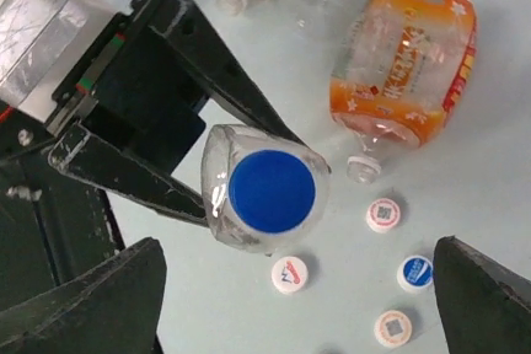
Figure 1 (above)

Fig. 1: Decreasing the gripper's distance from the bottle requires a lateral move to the right.
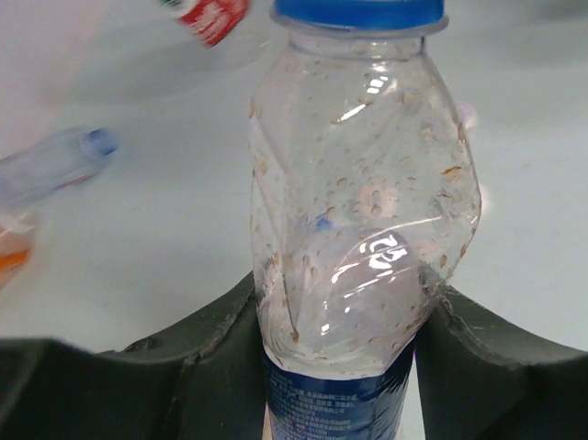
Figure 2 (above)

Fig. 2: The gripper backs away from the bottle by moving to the right.
